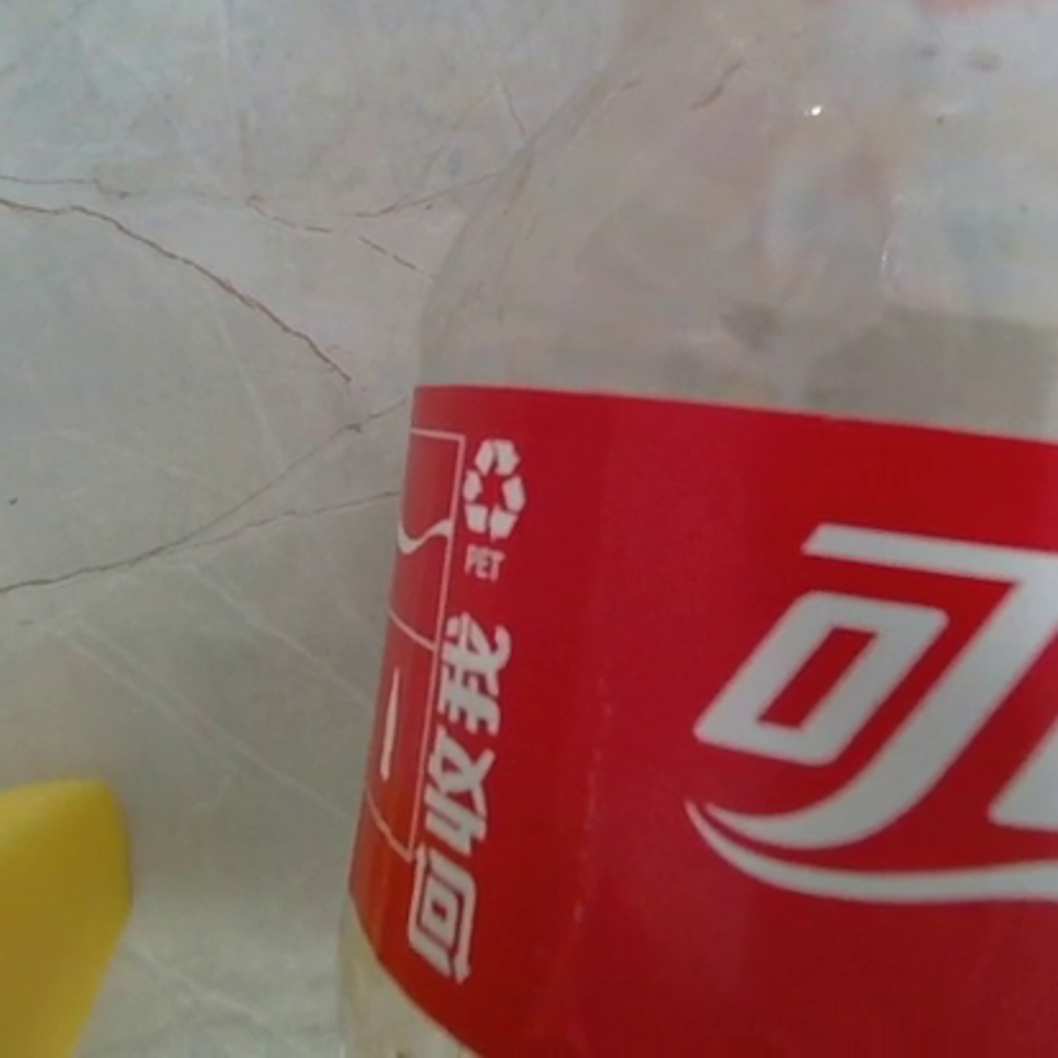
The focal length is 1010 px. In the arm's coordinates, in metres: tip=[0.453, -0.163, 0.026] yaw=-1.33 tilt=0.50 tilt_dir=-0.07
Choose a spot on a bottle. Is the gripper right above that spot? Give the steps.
Bottle: pixel (905, 596)
Spot straight below the gripper: (617, 827)
Error right in the picture: about 0.008 m
Error up in the picture: about 0.026 m
Picture right, in the arm's axes = (cos(yaw), sin(yaw)) = (cos(-1.33), sin(-1.33)) = (0.238, -0.971)
Picture up, in the arm's axes = (-sin(yaw), cos(yaw)) = (0.971, 0.238)
Move = error right * picture right + error up * picture up = 0.008 * (0.238, -0.971) + 0.026 * (0.971, 0.238) = (0.027, -0.002) m
Goal = tip + move = (0.453, -0.163) + (0.027, -0.002) = (0.480, -0.165) m
Length of the move = sqrt(0.027^2 + (-0.002)^2) = 0.027 m
Lined up (within 0.02 m)? 0.027 >= 0.02, so no
